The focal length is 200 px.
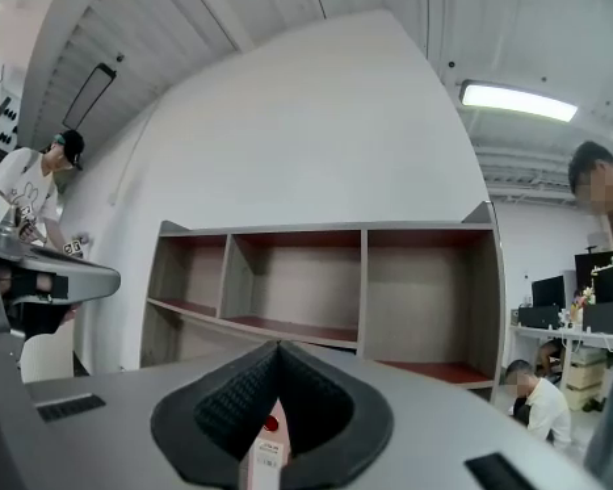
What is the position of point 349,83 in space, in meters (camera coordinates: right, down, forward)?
(0.204, -0.687, 0.711)

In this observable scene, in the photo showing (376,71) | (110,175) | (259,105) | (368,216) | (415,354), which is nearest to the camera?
(415,354)

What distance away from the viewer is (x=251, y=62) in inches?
40.36

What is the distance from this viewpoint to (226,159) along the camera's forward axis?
30.82 inches

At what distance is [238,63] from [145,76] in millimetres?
1113

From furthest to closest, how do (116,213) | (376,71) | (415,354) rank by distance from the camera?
1. (116,213)
2. (376,71)
3. (415,354)

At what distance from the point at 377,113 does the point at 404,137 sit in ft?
0.483

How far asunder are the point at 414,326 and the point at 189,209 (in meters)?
0.910

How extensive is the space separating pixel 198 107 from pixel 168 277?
1174 millimetres

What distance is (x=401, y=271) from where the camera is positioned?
474mm

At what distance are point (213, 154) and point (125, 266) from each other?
79.4 cm

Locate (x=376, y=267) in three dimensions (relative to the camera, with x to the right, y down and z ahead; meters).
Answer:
(0.175, 0.055, 0.489)

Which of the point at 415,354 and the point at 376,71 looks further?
the point at 376,71

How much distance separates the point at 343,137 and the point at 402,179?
0.254 meters

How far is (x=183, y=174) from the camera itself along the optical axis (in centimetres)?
86.0

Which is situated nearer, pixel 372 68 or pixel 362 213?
pixel 362 213

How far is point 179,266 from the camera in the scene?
594 mm

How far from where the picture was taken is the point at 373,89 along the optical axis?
26.31 inches

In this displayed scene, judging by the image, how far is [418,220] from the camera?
0.505 m

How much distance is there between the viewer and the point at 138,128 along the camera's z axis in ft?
4.447

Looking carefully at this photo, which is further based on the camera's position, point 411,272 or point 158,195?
point 158,195

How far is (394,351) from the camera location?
17.10 inches

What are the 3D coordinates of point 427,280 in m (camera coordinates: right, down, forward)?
(0.299, 0.086, 0.457)
